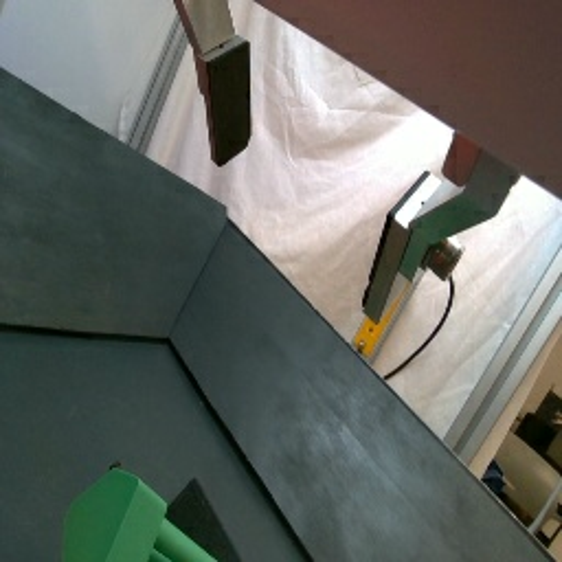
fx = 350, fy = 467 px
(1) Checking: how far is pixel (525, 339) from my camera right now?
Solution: About 0.46 m
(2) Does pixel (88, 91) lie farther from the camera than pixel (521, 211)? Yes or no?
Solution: Yes
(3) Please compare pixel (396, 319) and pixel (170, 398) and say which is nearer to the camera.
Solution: Pixel (170, 398)
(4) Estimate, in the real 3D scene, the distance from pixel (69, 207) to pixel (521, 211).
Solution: About 0.63 m
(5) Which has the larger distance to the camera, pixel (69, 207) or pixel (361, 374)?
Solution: Pixel (361, 374)
